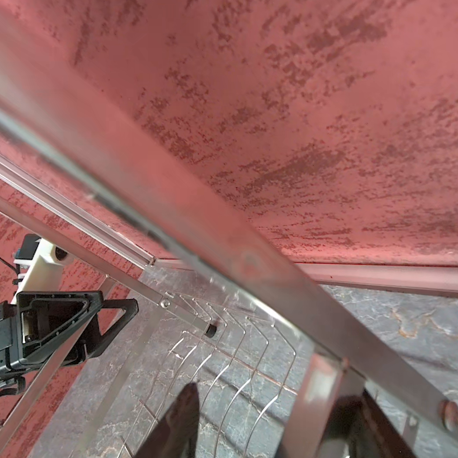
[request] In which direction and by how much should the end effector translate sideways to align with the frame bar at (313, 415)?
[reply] Around 1.2 centimetres to the right.
